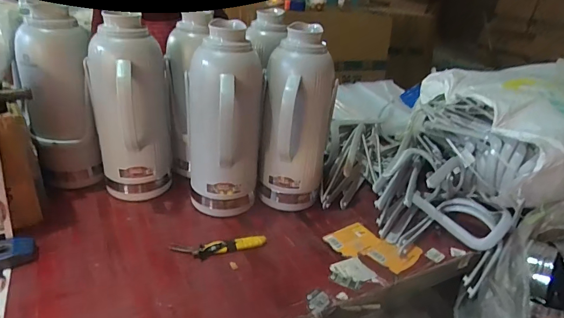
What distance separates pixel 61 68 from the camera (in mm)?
696

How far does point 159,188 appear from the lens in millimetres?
798

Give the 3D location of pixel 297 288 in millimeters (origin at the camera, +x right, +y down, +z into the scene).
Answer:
(25, 209, 612)

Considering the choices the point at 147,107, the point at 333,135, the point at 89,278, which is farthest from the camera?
the point at 333,135

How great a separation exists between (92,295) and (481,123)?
82.9 centimetres

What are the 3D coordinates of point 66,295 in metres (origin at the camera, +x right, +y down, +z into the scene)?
(-0.316, 0.199, 0.555)

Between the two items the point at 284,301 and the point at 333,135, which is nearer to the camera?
the point at 284,301

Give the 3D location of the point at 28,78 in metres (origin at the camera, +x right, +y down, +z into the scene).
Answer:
(-0.455, -0.145, 0.681)

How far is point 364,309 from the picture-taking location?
0.616m

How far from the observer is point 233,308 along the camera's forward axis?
0.567 meters

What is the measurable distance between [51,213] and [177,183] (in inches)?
9.62

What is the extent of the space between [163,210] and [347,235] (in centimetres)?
37.2

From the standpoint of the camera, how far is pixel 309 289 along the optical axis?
0.612 meters

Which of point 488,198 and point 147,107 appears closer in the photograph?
point 147,107

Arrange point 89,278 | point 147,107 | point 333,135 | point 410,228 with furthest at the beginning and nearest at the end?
point 333,135
point 410,228
point 147,107
point 89,278

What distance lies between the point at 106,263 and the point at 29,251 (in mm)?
126

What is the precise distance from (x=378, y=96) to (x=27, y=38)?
3.459ft

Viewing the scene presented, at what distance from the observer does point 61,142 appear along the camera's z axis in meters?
0.735

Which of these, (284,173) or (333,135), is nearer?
(284,173)

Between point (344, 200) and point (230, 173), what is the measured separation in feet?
0.896

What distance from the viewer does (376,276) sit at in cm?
65.5

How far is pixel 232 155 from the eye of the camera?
26.42 inches

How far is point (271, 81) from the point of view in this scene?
694 mm
